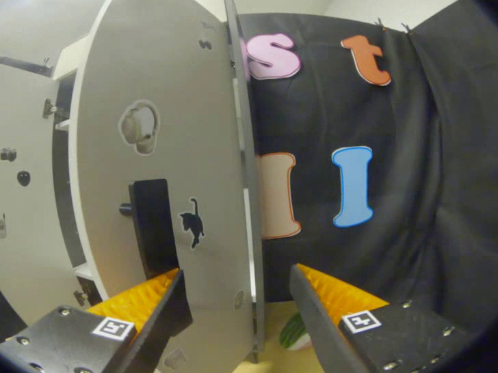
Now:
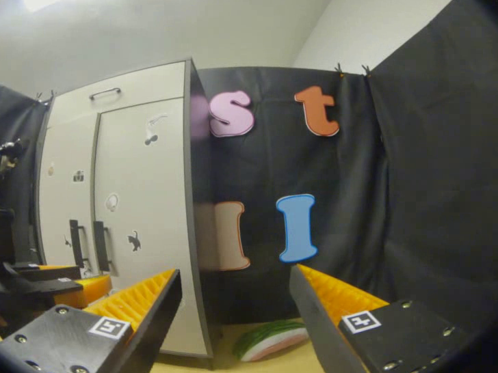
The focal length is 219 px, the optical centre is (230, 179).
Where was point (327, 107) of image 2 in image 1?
[376, 56]
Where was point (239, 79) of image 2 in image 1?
[276, 23]
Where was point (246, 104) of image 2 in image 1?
[289, 47]
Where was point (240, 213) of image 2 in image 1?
[291, 167]
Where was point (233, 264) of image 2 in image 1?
[282, 230]
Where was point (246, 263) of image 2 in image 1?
[297, 228]
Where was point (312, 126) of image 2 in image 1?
[364, 74]
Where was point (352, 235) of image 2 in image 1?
[408, 197]
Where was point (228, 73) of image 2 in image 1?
[262, 18]
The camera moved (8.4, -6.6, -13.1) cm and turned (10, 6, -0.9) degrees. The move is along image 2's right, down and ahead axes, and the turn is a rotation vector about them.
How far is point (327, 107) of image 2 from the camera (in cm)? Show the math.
In image 1: (376, 56)
Lens distortion: too large to triangulate
Estimated depth: about 89.6 cm
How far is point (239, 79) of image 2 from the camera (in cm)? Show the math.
In image 1: (276, 23)
Lens distortion: too large to triangulate
Estimated depth: about 92.7 cm
